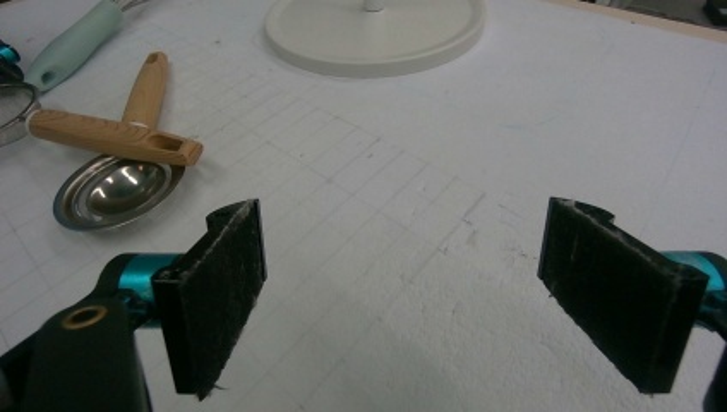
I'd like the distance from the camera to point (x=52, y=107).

Approx. 298 millimetres.

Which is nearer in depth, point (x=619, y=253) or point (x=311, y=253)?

Point (x=619, y=253).

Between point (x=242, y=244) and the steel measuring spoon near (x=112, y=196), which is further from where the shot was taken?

The steel measuring spoon near (x=112, y=196).

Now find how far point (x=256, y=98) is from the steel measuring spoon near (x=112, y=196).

Approx. 123 millimetres.

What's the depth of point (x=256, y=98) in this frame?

Approx. 287 millimetres.

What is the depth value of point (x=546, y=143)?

Approx. 234 millimetres.

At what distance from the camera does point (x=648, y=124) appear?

Approx. 240 millimetres.

